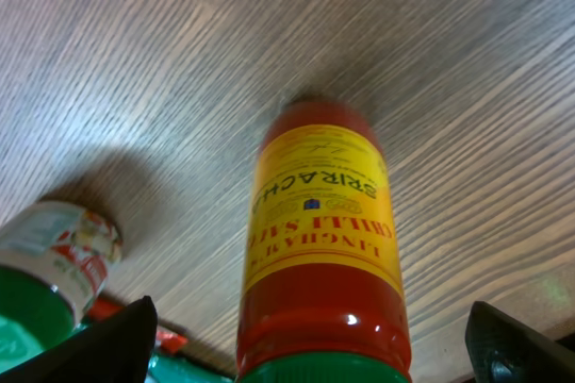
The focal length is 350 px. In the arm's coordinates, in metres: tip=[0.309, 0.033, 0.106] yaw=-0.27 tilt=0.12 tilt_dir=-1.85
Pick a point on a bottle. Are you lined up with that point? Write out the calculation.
Bottle: pixel (325, 329)
Going straight down, the gripper lands at: (312, 142)
Error right in the image ≈ 0.003 m
Error up in the image ≈ 0.010 m, ignoring height (the point only appears below the landing spot because of the viewpoint)
Image right, in the arm's axes = (cos(yaw), sin(yaw)) = (cos(-0.27), sin(-0.27)) = (0.964, -0.267)
Image up, in the arm's axes = (-sin(yaw), cos(yaw)) = (0.267, 0.964)
Move = error right × image right + error up × image up = 0.003 × (0.964, -0.267) + 0.010 × (0.267, 0.964) = (0.006, 0.009) m
New position = tip + move = (0.309, 0.033) + (0.006, 0.009) = (0.315, 0.042) m
Length of the move = √(0.006² + 0.009²) = 0.011 m
Lined up (within 0.02 m)? 0.011 < 0.02, so yes
